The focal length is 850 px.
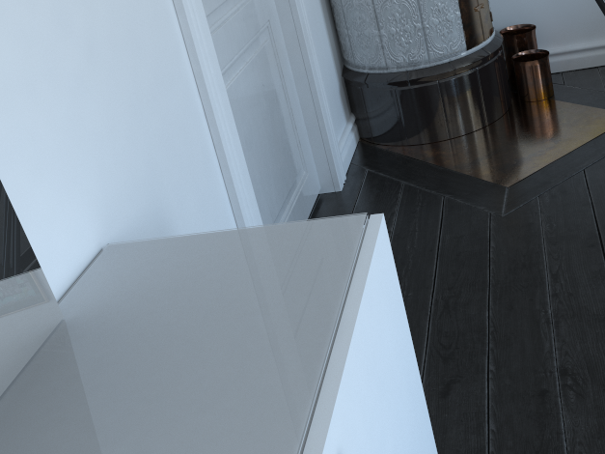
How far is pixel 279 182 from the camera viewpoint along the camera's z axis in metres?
2.95

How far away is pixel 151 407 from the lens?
9.98 meters

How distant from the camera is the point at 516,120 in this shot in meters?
3.66

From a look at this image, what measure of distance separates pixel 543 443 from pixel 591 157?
1504 millimetres

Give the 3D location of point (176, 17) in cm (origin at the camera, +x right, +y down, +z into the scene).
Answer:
(-32, -53, 212)

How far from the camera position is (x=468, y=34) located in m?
3.53

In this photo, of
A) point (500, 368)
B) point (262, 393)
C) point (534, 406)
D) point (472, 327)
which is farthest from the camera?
point (262, 393)

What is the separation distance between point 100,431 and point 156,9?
8.44 meters

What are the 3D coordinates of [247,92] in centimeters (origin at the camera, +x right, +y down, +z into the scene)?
(-18, -43, 273)

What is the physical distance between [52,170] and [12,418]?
8.89 meters

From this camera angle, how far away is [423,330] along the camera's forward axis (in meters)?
2.48

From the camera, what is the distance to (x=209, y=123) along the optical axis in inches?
88.5

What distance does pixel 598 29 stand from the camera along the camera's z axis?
395cm

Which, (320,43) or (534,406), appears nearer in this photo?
(534,406)

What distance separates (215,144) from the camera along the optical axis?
227 centimetres

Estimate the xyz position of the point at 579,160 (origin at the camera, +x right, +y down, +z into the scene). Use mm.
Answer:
(1047, -246, 3177)

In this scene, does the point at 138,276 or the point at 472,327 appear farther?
the point at 138,276

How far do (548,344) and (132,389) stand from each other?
328 inches

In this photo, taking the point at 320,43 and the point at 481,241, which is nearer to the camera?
the point at 481,241

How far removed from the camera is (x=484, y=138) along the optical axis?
140 inches

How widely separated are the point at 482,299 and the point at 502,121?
1.38 metres

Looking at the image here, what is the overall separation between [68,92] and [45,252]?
0.31 m

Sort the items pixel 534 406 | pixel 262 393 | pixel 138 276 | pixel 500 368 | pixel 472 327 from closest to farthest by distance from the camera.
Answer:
pixel 534 406 < pixel 500 368 < pixel 472 327 < pixel 262 393 < pixel 138 276
